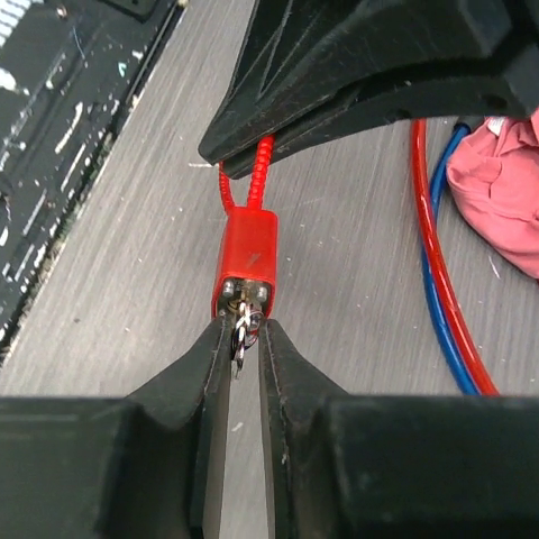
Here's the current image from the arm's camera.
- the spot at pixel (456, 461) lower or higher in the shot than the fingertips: Lower.
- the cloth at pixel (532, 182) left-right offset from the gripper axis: 0.299 m to the right.
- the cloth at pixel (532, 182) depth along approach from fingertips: 0.288 m.
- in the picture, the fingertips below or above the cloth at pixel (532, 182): Below.
